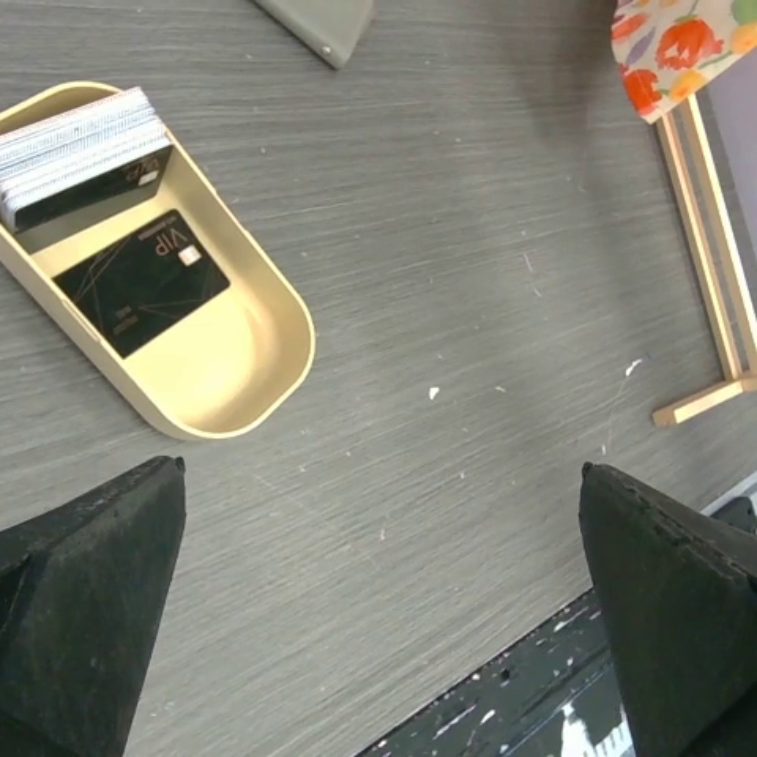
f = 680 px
> Find the displacement vector from the gripper fingertips to the dark credit card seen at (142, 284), in cm, with components along the camera axes, x forward, y right, z up.
(22.1, -13.3, 7.1)
